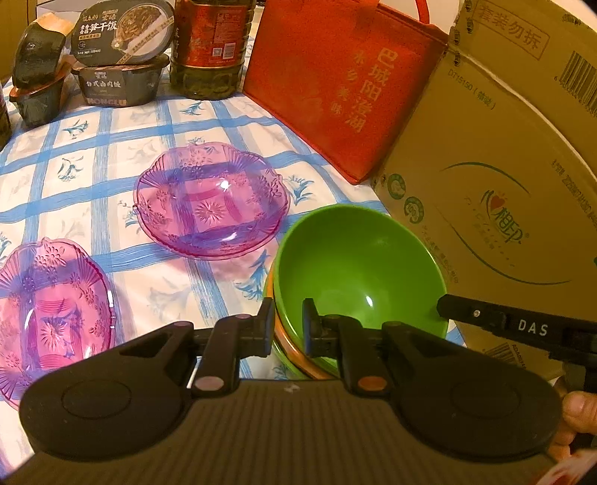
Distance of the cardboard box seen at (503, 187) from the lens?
About 238 mm.
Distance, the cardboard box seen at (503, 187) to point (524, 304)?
About 138 mm.
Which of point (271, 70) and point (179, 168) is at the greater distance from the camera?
Point (271, 70).
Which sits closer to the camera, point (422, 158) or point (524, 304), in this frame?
Point (524, 304).
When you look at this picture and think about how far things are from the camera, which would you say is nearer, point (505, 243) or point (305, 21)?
Point (505, 243).
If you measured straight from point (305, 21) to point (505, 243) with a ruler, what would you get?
About 416 mm.
